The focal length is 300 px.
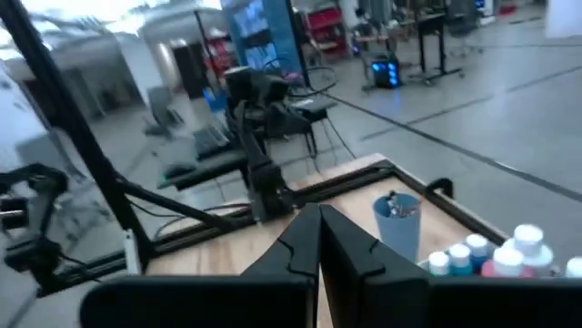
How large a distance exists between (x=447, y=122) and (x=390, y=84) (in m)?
1.87

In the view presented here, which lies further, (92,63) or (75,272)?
(92,63)

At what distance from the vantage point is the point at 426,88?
14.933 feet

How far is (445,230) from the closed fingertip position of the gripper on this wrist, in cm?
62.0

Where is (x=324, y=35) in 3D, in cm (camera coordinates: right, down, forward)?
(63.4, -253.5, 578.2)

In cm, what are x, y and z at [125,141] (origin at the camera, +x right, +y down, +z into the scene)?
(-249.8, -35.9, 441.0)

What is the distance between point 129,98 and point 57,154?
6.664 feet

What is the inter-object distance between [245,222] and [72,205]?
3.03m

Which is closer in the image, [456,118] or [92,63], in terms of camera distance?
[456,118]

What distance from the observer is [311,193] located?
879 millimetres

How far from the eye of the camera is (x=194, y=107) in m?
4.55

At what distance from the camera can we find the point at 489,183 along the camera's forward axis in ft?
7.08

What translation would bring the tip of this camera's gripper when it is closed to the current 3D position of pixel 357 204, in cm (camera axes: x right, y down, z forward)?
(16.6, 8.5, 68.4)

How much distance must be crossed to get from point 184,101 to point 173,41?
90.2cm

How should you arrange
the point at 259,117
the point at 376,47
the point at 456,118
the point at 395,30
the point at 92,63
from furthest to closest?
the point at 376,47
the point at 395,30
the point at 92,63
the point at 456,118
the point at 259,117

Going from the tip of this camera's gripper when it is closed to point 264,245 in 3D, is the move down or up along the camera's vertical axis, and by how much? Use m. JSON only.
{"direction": "down", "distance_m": 0.179}

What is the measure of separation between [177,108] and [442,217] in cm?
466.0

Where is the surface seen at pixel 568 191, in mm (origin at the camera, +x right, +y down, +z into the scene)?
(1790, 168, 1899)

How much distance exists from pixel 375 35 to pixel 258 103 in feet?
17.55

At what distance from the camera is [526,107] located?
10.327 feet

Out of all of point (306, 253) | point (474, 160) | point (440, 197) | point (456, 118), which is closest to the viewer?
point (306, 253)

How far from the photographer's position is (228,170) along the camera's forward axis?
113.9 cm

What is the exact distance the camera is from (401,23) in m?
4.83

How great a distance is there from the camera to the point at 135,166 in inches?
157.34

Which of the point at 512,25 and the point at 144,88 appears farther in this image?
the point at 512,25

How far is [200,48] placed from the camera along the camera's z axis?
4.55 m

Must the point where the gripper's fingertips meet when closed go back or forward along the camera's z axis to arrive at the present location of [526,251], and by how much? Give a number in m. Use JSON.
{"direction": "forward", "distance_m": 0.247}
